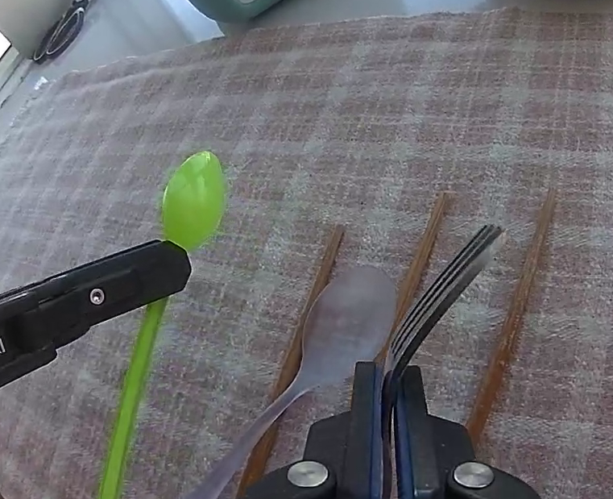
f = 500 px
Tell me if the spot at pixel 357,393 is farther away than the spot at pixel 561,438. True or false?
false
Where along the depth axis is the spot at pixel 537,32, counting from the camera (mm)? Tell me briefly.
Roughly 235 mm.
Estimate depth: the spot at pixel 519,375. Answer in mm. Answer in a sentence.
It's 164 mm away.
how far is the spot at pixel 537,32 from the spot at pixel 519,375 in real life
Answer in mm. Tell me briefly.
Around 189 mm.
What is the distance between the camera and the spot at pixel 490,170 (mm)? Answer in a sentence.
That's 208 mm.
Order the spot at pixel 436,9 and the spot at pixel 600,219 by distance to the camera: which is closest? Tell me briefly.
Should be the spot at pixel 600,219.
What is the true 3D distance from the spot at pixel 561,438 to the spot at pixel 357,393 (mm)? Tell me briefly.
Best guess: 94 mm.
